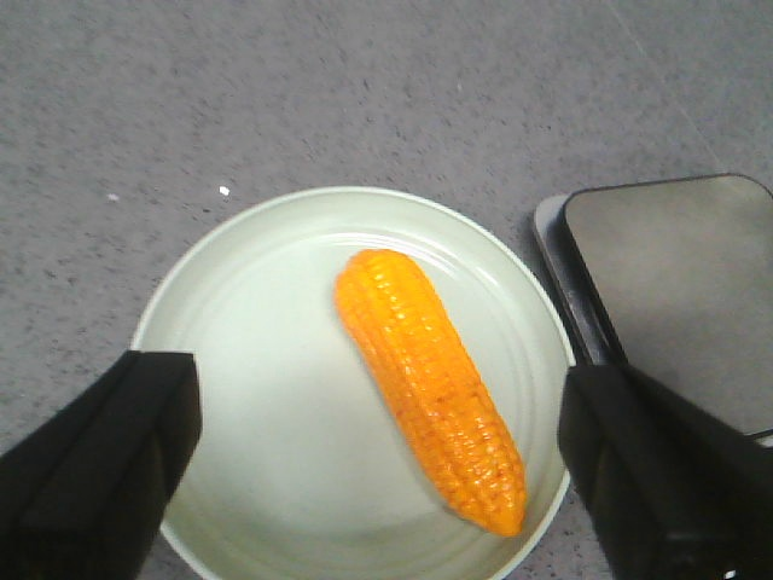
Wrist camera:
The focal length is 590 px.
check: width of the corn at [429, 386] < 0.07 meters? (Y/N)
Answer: Y
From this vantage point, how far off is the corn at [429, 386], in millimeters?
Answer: 248 millimeters
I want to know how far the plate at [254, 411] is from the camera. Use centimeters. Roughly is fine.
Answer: 27 centimeters
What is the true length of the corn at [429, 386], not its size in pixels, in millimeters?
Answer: 134 millimeters
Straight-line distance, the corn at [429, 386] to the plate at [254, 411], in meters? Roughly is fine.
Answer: 0.08 meters
